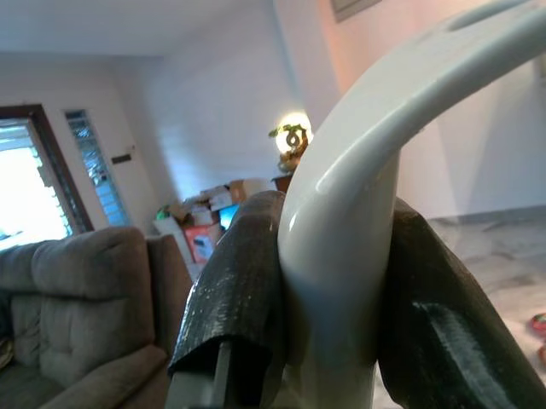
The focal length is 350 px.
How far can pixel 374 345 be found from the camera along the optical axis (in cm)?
6.8

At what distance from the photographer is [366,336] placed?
6.6 cm

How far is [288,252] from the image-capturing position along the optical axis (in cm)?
6.1

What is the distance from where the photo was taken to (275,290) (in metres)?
0.061

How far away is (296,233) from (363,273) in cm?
1.3

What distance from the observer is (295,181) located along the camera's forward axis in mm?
64

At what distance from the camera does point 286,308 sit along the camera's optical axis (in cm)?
6.5

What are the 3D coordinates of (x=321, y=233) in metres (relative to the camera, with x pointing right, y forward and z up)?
(0.008, 0.056, -0.005)

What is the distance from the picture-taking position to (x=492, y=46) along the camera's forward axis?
66 millimetres

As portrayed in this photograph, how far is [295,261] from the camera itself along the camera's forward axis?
0.198 feet

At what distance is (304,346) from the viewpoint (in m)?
0.067

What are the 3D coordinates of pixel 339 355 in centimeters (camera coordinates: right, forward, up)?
(1.3, 6.7, -3.0)

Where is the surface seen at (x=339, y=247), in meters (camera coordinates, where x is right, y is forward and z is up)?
(0.011, 0.057, -0.008)
